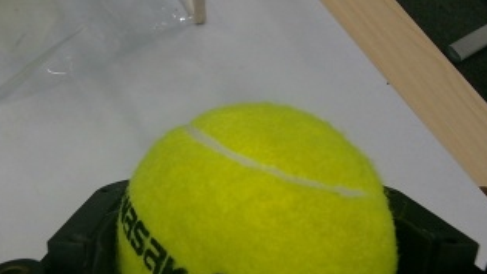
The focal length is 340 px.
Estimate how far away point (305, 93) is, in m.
0.286
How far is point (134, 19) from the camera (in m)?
0.287
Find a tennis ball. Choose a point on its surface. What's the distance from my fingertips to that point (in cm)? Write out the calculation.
Where the fingertips would meet: at (243, 202), depth ~ 11.2 cm
Tennis ball: at (256, 247), depth ~ 6.0 cm
Forward = object depth - fingertip depth = 6.0 - 11.2 = -5.2 cm
Right of the fingertips ~ -0.2 cm
Down from the fingertips ~ 0.5 cm
Total distance = sqrt(forward**2 + right**2 + down**2) = sqrt((-5.2)**2 + (-0.2)**2 + 0.5**2) = 5.2 cm
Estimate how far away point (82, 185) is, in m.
0.242
